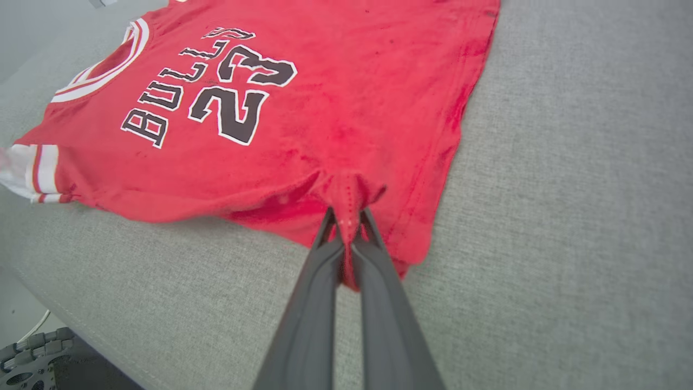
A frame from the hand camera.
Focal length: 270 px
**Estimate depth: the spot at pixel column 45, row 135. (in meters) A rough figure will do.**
0.27 m

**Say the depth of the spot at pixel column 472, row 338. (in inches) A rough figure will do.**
5 in

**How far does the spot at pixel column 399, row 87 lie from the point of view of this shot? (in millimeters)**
195 mm

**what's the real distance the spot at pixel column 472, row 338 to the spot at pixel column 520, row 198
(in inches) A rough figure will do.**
3 in

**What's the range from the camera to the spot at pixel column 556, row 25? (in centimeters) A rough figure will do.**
21 cm

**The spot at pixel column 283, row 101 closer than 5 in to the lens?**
no

